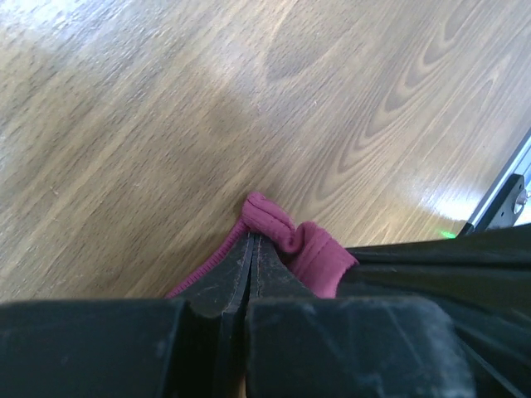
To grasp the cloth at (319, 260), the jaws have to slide right.
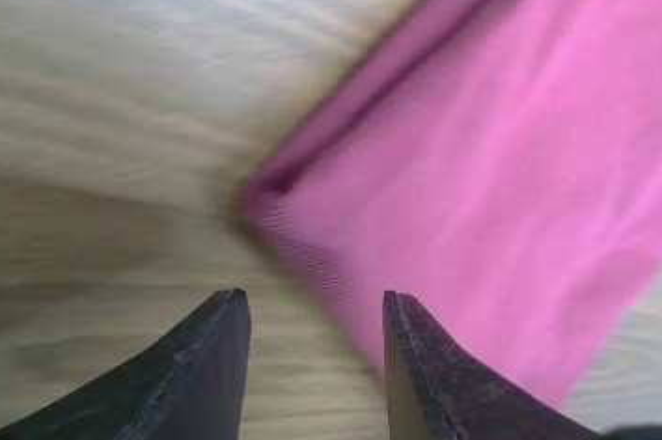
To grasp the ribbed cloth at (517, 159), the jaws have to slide right.
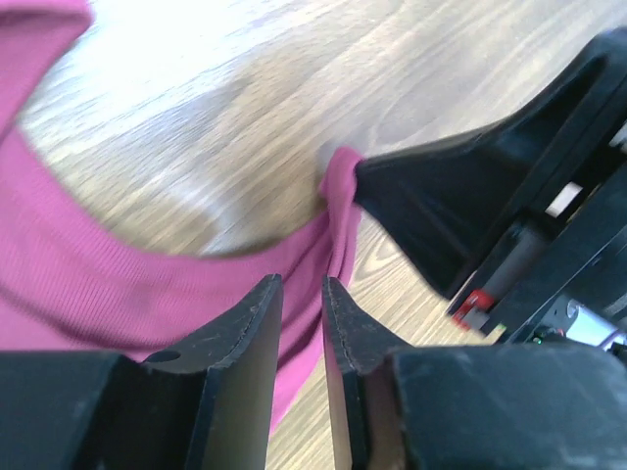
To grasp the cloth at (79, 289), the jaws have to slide left.
